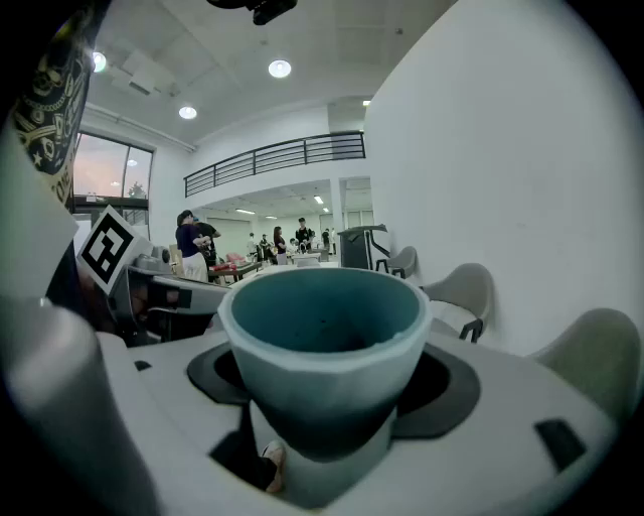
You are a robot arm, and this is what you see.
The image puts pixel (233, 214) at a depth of 630cm.
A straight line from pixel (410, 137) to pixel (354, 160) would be 242cm long.
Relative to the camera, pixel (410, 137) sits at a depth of 122cm.
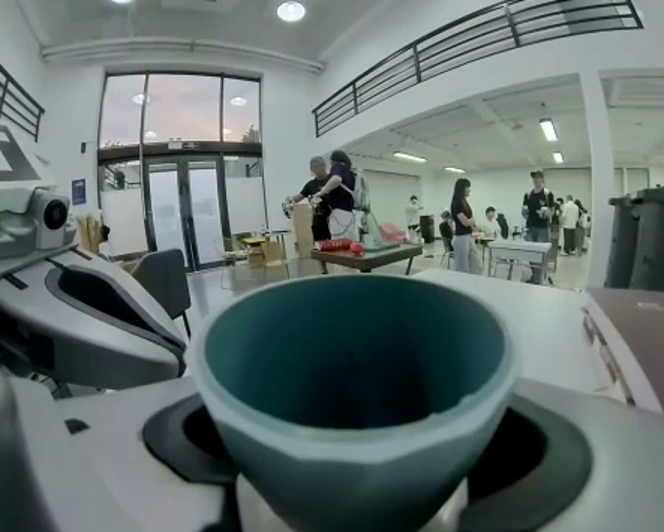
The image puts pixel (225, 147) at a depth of 463cm.
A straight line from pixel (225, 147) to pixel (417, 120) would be 411cm long.
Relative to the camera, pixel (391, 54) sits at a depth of 297cm.
